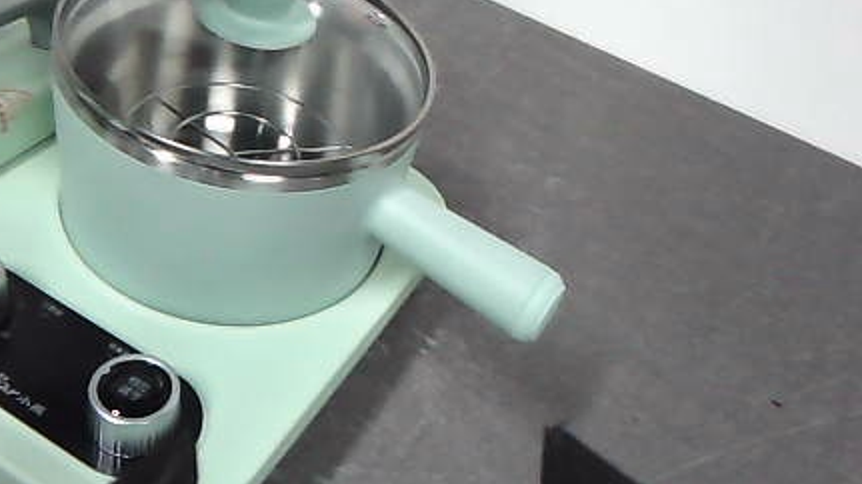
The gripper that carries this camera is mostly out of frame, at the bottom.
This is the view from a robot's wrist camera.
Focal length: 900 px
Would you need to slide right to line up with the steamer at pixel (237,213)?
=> No
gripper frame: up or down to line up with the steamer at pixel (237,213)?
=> Down
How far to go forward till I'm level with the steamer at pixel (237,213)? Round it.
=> About 22 centimetres
